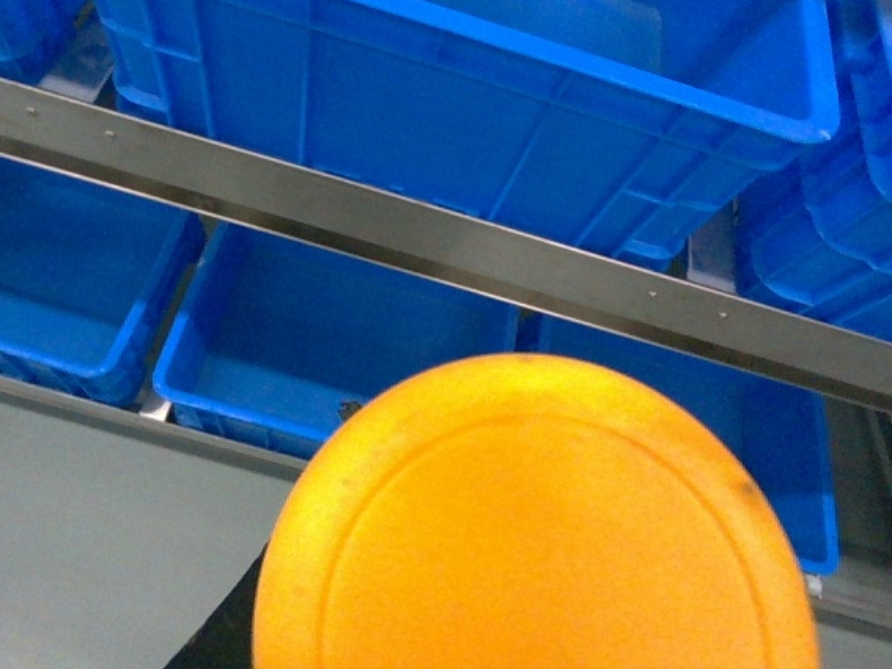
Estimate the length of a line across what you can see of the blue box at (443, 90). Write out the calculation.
Real size ≈ 41.8 cm
Endpoints: (118, 90), (834, 90)
Size in the image = 834 - 118 = 716 px
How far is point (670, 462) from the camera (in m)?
0.091
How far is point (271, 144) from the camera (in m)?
0.405
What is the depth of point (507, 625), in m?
0.084
